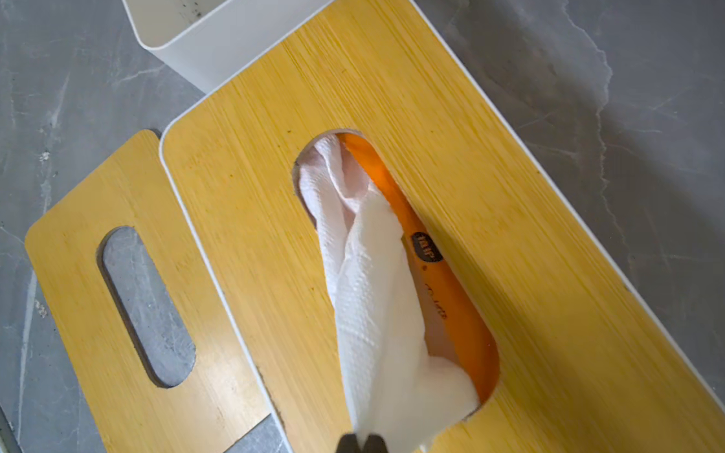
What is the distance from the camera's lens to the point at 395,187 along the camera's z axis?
0.552 feet

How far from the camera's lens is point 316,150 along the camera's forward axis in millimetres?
177

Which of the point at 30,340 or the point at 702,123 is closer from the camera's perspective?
the point at 702,123

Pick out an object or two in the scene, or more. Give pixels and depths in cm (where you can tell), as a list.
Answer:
- tissue box (593, 323): 14.9 cm
- white tissue (380, 315)

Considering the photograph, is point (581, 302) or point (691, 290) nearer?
point (581, 302)

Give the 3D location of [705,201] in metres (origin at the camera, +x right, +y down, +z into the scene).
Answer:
(0.181, -0.013, 0.235)

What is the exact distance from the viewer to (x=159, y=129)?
0.306m

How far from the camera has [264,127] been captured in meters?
0.185

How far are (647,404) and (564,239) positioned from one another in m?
0.054

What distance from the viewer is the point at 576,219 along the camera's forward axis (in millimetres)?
155

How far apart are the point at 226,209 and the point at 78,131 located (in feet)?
0.716

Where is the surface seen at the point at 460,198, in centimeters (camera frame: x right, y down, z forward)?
(3.6, -1.0, 16.4)

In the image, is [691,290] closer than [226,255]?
No

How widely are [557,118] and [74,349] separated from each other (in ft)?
1.091

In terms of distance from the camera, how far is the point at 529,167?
0.529 ft

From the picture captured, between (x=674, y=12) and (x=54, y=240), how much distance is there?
423 mm

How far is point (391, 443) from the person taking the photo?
3.79 inches

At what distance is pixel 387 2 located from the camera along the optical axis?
0.603 ft
